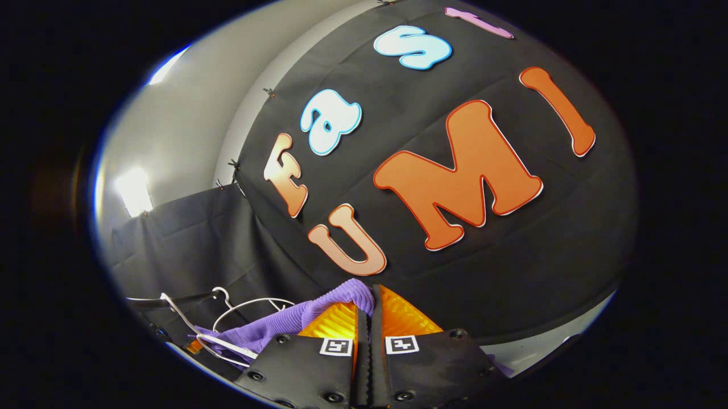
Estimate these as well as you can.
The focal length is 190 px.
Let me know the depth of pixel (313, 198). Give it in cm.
67.9cm
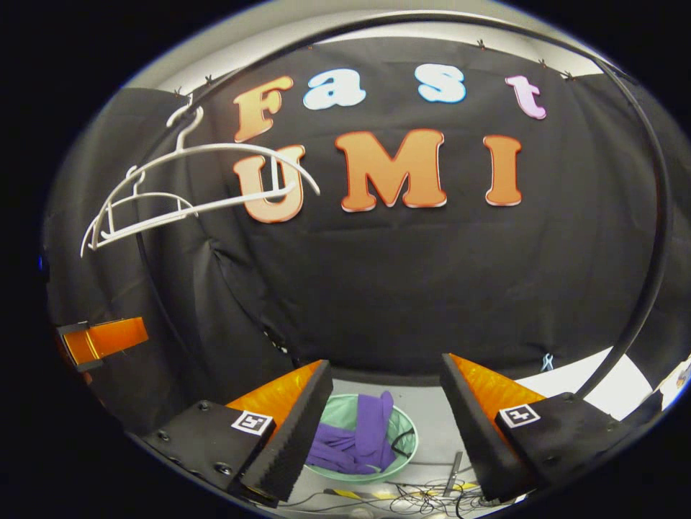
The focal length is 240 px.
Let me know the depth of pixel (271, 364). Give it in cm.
122.3cm
